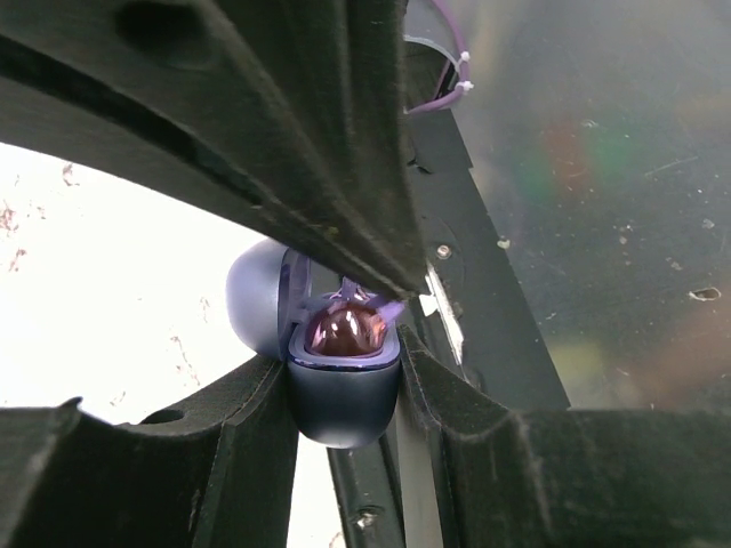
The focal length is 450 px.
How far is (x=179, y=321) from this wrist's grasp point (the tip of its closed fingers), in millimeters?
199

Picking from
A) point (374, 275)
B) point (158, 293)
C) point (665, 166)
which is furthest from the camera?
point (665, 166)

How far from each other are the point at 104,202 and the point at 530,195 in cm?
33.5

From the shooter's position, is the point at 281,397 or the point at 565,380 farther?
the point at 565,380

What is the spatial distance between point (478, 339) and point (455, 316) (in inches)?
0.86

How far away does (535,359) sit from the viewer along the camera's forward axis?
30.3cm

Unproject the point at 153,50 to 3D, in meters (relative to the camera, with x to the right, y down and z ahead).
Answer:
(-0.023, -0.024, 0.047)

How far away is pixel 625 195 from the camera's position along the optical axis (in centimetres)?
36.4

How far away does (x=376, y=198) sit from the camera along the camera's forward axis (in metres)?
0.089

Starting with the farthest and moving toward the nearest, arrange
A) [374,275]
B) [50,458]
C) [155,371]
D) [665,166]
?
[665,166] → [155,371] → [374,275] → [50,458]

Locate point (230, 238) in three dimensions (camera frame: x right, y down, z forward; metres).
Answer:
(-0.103, -0.031, 0.334)

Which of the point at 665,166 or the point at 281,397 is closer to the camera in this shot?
the point at 281,397

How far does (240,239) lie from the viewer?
33.3 centimetres

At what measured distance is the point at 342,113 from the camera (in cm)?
7.6

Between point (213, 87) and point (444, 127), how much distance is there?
0.359 metres

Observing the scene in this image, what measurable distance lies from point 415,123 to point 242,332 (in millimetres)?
325

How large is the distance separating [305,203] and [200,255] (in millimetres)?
277

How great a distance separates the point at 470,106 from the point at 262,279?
0.354 metres

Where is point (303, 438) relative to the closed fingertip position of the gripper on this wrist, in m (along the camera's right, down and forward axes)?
(-0.034, 0.080, 0.128)

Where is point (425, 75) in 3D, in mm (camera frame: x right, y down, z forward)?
(53, -189, 413)

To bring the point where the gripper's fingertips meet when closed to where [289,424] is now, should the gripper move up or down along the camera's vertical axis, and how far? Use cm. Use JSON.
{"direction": "down", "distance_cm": 1.9}

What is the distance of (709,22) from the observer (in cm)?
45.8

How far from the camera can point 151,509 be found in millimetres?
51

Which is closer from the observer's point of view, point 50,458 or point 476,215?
point 50,458

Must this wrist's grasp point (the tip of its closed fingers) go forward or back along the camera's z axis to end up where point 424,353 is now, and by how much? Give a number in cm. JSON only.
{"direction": "back", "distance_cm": 3.5}

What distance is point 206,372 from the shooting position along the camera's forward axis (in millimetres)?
291

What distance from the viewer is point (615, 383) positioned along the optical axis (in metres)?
0.299
